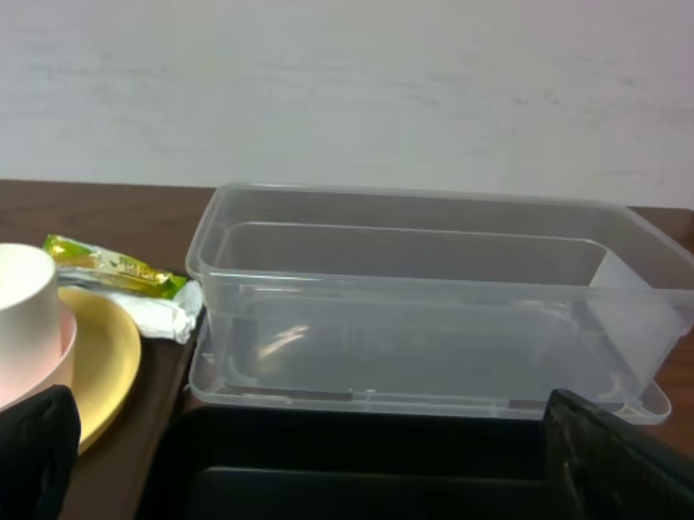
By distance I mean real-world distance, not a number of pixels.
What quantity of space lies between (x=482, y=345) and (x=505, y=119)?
1.233 ft

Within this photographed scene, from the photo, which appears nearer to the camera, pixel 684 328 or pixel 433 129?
pixel 684 328

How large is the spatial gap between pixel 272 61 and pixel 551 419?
521 millimetres

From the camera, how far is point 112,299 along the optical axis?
346 millimetres

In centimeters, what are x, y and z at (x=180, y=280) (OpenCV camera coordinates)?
(-14.1, 1.8, 38.3)

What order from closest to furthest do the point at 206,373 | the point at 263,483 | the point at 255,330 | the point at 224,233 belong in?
the point at 263,483
the point at 255,330
the point at 206,373
the point at 224,233

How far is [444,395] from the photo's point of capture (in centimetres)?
31.6

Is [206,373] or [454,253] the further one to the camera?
[454,253]

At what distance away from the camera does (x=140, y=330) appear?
325 millimetres

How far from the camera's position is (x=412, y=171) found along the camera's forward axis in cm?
61.0

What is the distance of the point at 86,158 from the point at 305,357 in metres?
0.45

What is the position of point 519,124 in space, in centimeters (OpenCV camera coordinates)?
(20.8, -16.5, 59.0)

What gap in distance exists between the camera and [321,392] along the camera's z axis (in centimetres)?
30.5

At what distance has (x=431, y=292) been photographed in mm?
276

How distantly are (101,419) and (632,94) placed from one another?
0.65m

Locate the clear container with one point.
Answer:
(424, 318)

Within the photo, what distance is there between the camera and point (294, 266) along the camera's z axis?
385 millimetres

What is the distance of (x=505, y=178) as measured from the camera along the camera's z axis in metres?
0.62
